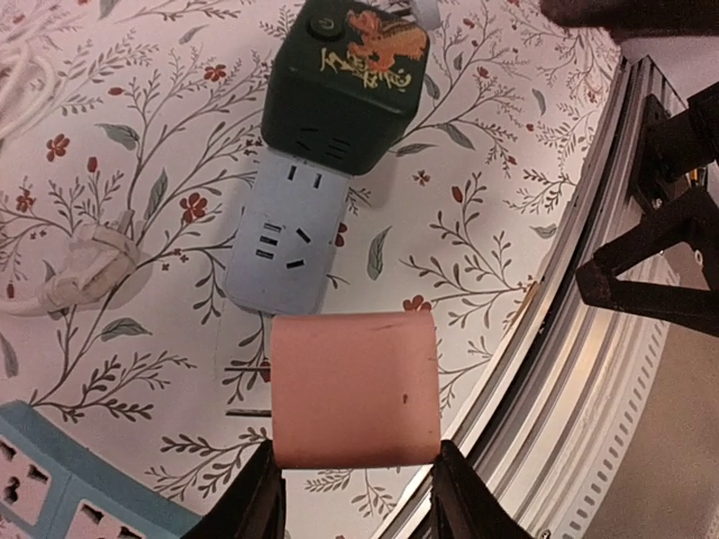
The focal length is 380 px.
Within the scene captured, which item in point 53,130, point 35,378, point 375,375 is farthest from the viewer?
point 53,130

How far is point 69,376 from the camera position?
0.487 ft

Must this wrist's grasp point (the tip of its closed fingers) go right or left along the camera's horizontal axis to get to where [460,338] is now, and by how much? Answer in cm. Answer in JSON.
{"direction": "right", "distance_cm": 6.0}

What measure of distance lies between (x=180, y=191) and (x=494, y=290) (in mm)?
191

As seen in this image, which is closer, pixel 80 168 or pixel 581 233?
pixel 80 168

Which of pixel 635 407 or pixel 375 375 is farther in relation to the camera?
pixel 635 407

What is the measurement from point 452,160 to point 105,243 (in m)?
0.203

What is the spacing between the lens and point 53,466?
113 millimetres

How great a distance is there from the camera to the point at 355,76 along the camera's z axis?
12.5cm

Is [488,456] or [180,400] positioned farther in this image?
[488,456]

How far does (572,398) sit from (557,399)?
0.050ft

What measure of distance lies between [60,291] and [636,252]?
237mm

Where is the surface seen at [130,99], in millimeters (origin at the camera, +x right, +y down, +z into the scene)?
(-132, -96, 183)

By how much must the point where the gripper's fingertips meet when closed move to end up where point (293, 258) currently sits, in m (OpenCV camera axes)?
(-0.028, -0.055, 0.074)

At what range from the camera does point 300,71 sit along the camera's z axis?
0.396ft

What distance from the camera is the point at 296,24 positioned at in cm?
12.4

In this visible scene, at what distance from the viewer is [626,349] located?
0.833ft

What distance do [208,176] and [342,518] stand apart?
0.643ft

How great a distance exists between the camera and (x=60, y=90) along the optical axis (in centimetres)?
17.0

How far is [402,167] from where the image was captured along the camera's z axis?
0.224 m

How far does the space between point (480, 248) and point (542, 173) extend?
3.62 inches

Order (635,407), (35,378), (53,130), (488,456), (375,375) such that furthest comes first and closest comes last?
(635,407), (488,456), (53,130), (35,378), (375,375)

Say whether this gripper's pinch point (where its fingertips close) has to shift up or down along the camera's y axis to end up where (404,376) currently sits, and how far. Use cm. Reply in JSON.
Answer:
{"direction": "up", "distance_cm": 2.5}

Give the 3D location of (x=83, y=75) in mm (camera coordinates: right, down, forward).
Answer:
(-169, -117, 176)

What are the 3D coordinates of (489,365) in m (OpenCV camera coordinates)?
(0.087, 0.067, 0.234)

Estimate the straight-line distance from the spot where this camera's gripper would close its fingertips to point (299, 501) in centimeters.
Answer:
10.8

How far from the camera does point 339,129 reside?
0.145 metres
